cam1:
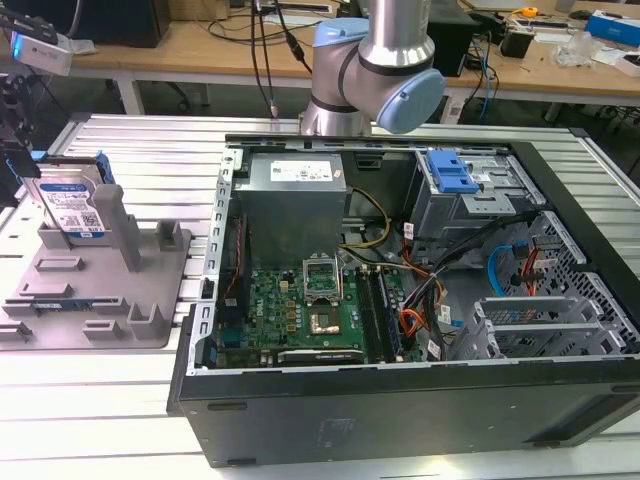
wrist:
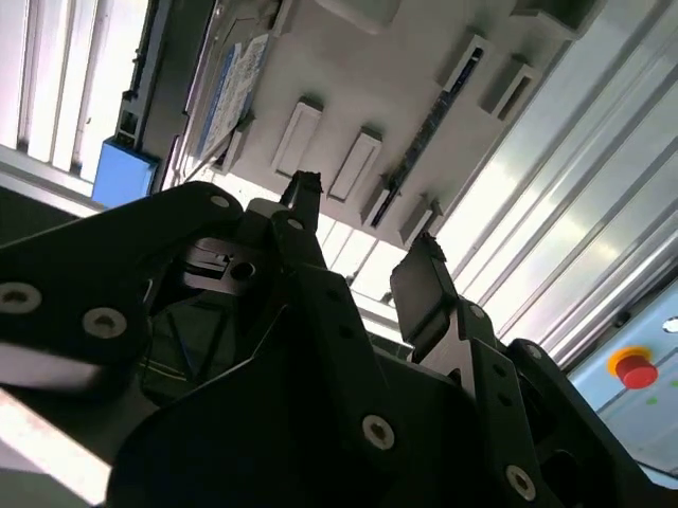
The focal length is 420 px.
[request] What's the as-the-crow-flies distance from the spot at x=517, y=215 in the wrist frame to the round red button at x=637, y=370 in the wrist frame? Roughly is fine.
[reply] 17cm
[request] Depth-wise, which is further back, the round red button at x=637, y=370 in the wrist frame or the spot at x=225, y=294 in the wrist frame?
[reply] My answer is the round red button at x=637, y=370 in the wrist frame.
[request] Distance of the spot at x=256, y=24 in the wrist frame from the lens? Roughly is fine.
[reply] Maybe 20cm.
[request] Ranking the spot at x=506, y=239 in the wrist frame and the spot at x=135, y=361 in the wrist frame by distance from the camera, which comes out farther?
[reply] The spot at x=506, y=239 in the wrist frame, it's more distant.
